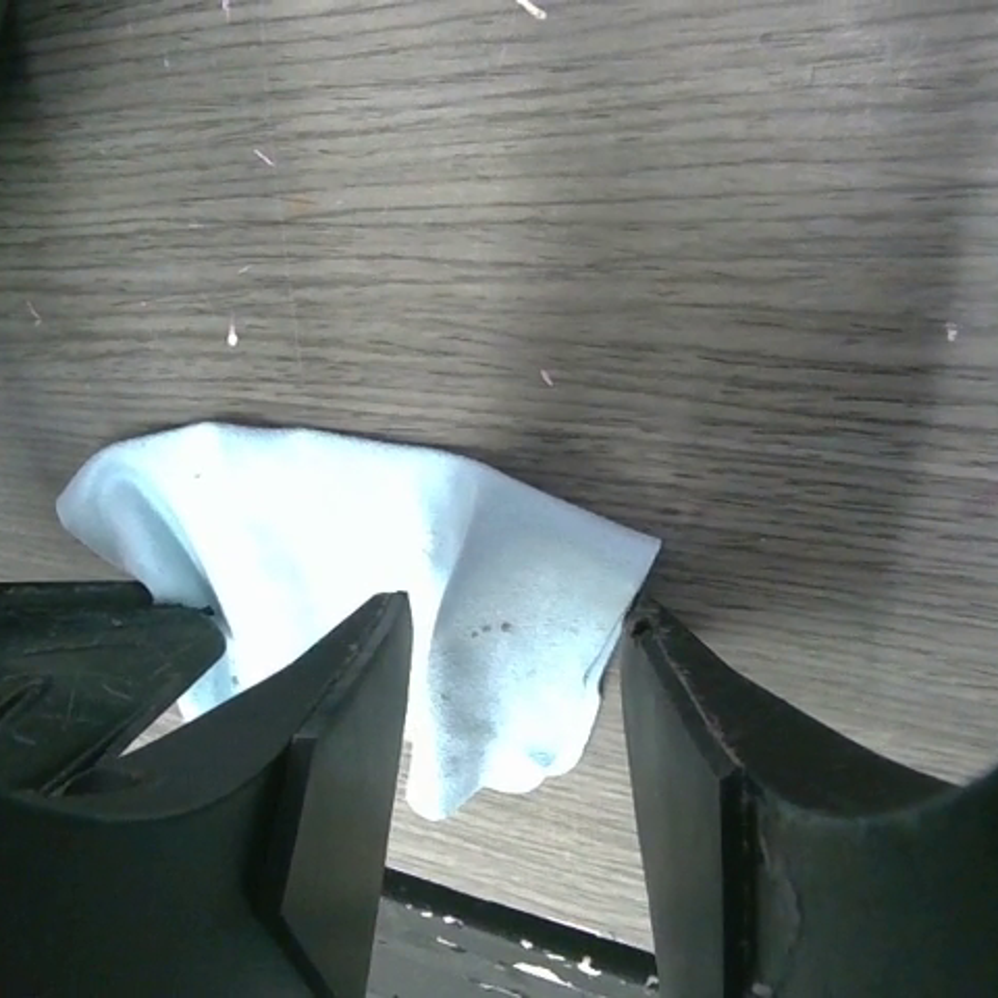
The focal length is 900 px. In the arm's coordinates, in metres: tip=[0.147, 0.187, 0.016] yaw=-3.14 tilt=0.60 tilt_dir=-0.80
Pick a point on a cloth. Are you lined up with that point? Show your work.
Cloth: pixel (271, 524)
Going straight down, the gripper lands at: (523, 604)
Gap right in the picture: about -0.053 m
Gap up in the picture: about 0.004 m
Picture right, in the arm's axes = (cos(yaw), sin(yaw)) = (cos(-3.14), sin(-3.14)) = (-1.000, -0.002)
Picture up, in the arm's axes = (-sin(yaw), cos(yaw)) = (0.002, -1.000)
Move = gap right * picture right + gap up * picture up = -0.053 * (-1.000, -0.002) + 0.004 * (0.002, -1.000) = (0.053, -0.004) m
Goal = tip + move = (0.147, 0.187) + (0.053, -0.004) = (0.200, 0.183) m
Length of the move = sqrt(0.053^2 + (-0.004)^2) = 0.053 m
Lined up (within 0.02 m)? 0.053 >= 0.02, so no
